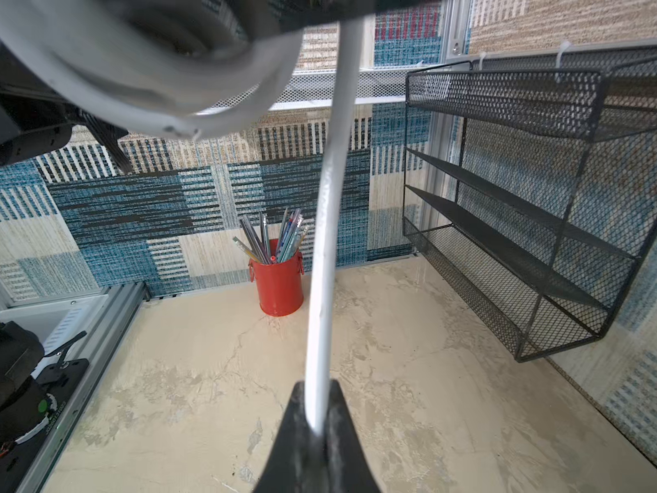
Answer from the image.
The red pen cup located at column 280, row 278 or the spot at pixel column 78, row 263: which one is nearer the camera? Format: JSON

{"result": "red pen cup located at column 280, row 278"}

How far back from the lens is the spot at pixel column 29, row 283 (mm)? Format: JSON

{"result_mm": 610}

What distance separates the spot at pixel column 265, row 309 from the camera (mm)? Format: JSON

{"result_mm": 555}

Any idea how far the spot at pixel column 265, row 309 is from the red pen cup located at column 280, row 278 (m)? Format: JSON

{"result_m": 0.085}

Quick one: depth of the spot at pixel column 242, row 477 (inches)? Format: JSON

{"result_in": 13.0}

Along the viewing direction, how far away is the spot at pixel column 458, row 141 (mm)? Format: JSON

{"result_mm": 587}

